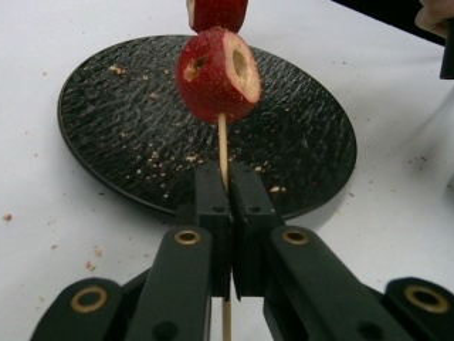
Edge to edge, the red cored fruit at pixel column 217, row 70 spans 2.5cm.
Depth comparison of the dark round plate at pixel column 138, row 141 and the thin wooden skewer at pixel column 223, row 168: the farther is the dark round plate.
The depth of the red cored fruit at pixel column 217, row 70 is 9.1cm.
